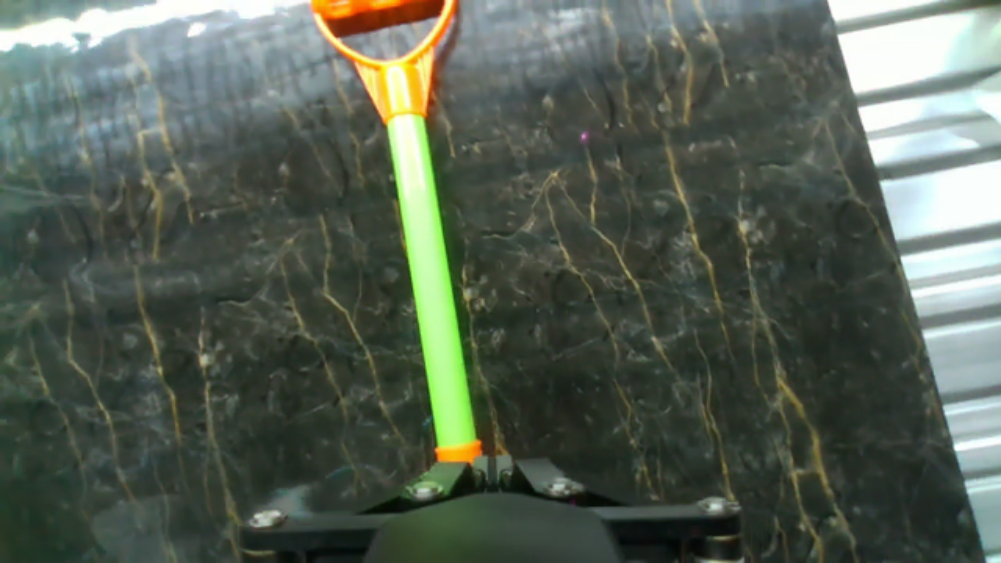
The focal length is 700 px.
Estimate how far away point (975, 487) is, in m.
0.349
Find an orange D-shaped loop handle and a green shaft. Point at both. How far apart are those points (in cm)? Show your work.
Orange D-shaped loop handle: pixel (398, 78), depth: about 36.0 cm
Green shaft: pixel (409, 130), depth: about 35.7 cm
Gap across the image: about 2.7 cm
Depth gap = 36.0 - 35.7 = 0.3 cm
Straight-line distance = sqrt(gap across the image^2 + depth gap^2) = sqrt(2.7^2 + 0.3^2) = 2.7 cm
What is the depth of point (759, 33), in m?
0.366
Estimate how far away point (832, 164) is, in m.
0.360
